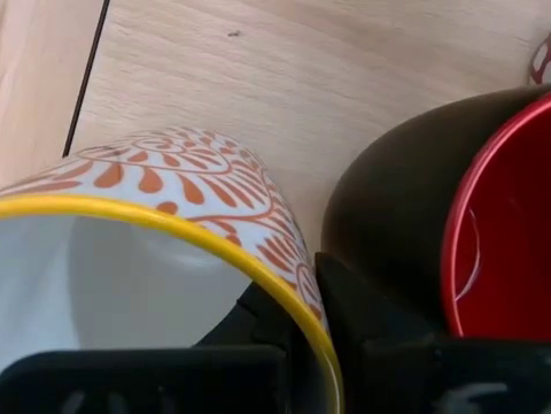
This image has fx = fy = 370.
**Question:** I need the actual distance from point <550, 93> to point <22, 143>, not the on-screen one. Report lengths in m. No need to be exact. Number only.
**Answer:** 0.25

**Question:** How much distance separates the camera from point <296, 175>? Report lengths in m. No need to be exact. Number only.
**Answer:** 0.18

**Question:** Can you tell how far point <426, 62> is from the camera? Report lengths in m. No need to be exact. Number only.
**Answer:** 0.19

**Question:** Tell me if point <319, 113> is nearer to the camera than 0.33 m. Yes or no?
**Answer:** Yes.

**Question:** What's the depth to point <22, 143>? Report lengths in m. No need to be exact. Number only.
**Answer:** 0.21

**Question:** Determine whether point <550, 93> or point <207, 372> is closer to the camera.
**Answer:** point <207, 372>

